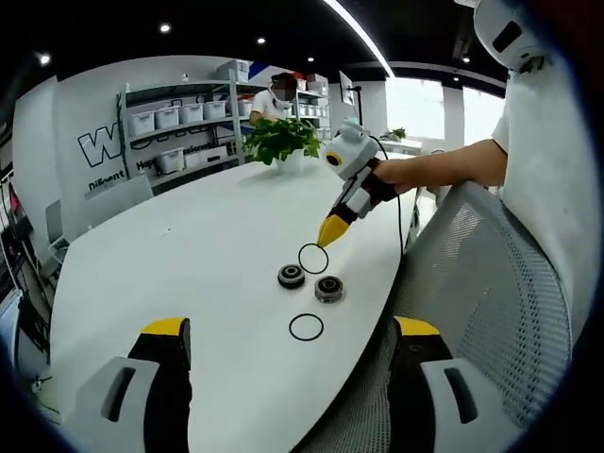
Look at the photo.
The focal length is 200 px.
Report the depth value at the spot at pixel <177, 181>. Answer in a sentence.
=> Along the camera's viewing axis, the spot at pixel <177, 181> is 2310 millimetres out.
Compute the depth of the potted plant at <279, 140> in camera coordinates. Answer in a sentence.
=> The scene depth at the potted plant at <279, 140> is 855 millimetres.
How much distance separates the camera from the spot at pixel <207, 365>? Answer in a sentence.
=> Seen from the camera, the spot at pixel <207, 365> lies at a depth of 186 millimetres.
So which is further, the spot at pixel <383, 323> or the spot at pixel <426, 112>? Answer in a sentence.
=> Measured from the camera, the farther of the spot at pixel <383, 323> and the spot at pixel <426, 112> is the spot at pixel <426, 112>.
